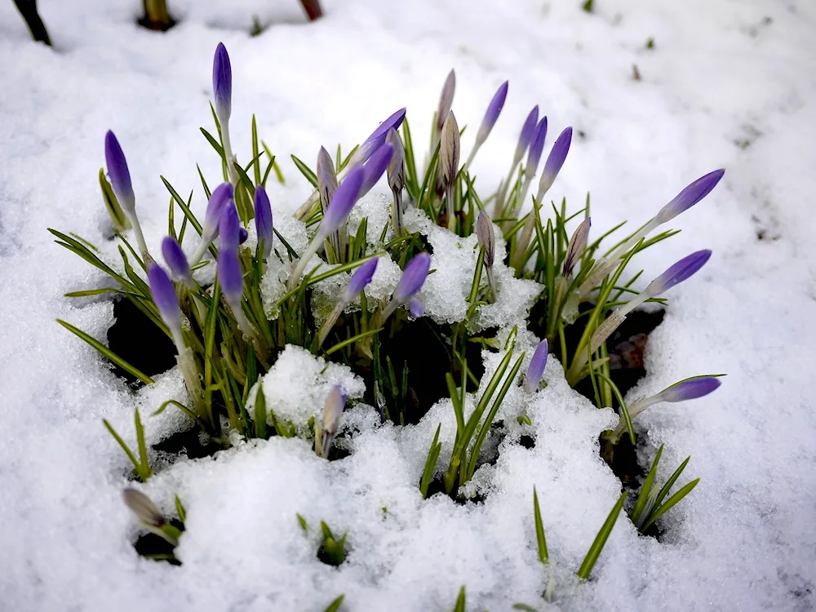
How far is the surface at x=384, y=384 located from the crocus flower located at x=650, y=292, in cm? 12.8
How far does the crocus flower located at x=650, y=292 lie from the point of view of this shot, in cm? 33.0
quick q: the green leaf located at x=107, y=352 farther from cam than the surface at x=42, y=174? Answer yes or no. no
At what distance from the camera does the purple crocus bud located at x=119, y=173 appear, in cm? 29.8
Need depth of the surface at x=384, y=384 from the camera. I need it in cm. 33.8
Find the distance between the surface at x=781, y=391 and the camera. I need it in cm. 37.1
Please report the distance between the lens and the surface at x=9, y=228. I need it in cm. 38.7
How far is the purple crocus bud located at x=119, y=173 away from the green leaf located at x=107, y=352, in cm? 7.7
